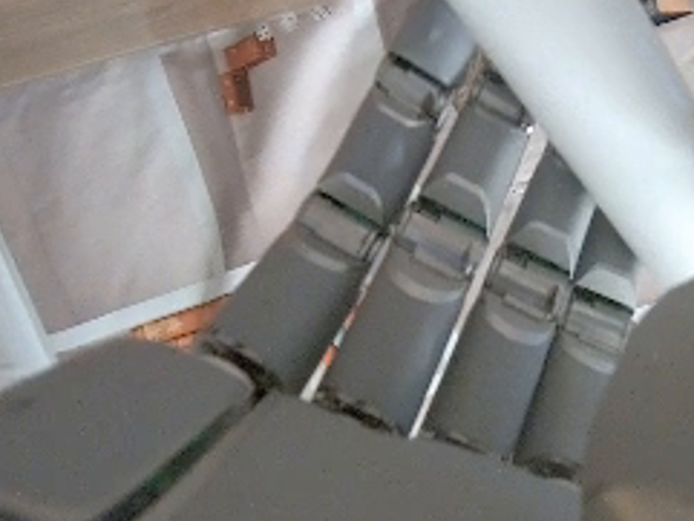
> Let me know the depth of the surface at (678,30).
Approximately 55.4 centimetres.
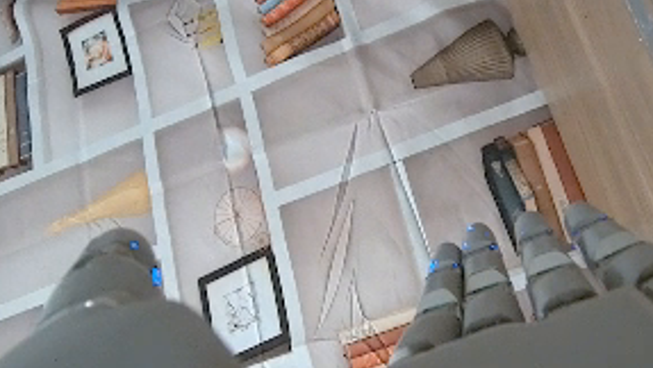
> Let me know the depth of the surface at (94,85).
Approximately 77.1 centimetres.
